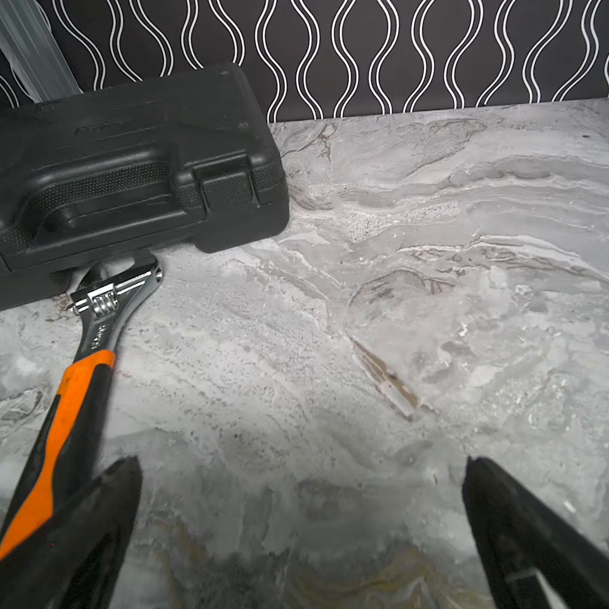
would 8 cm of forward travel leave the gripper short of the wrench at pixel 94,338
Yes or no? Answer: yes
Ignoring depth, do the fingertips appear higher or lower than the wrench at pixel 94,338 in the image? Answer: lower
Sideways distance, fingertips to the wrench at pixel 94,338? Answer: left: 122 mm
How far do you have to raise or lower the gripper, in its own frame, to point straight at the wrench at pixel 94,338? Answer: down: 24 mm
